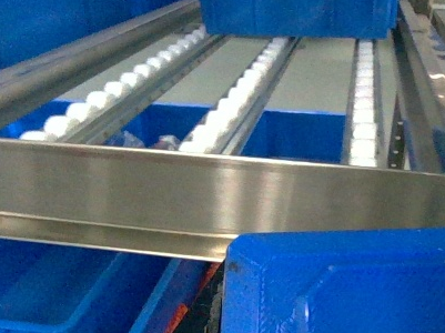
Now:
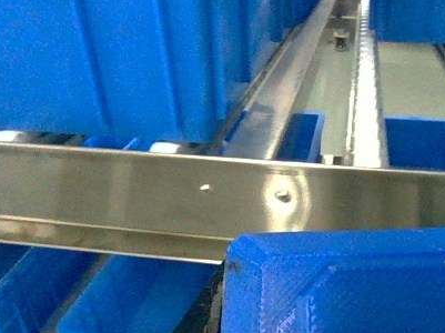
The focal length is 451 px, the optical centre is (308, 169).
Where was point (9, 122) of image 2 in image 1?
out of view
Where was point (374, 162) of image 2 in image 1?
[45, 138]
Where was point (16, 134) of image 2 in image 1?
out of view
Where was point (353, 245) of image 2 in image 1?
on the gripper
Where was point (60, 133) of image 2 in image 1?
out of view
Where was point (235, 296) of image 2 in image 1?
on the gripper
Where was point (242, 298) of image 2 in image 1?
on the gripper
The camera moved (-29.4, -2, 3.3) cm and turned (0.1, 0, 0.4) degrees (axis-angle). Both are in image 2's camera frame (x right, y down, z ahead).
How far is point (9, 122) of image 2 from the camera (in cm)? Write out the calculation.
In image 1: out of view, so can't triangulate
Estimated depth ≈ 40.2 cm
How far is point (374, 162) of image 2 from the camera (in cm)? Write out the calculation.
In image 1: (45, 138)
Lens distortion: small
With the camera's turn undone = (45, 138) rotated by (-0.1, 0, -0.4) degrees = (45, 141)
Parallax in x = 45 − 374 = -329 px
Pixels from centre = 45 − 308 = -263 px
Depth = (focal length × move right − pixels from centre × move ahead) ÷ parallax = (451 × (-29.4) − (-263) × 3.3) ÷ (-329) = (-13259.4 − (-867.9)) ÷ (-329) = -12391.5 ÷ (-329) = 37.7 cm
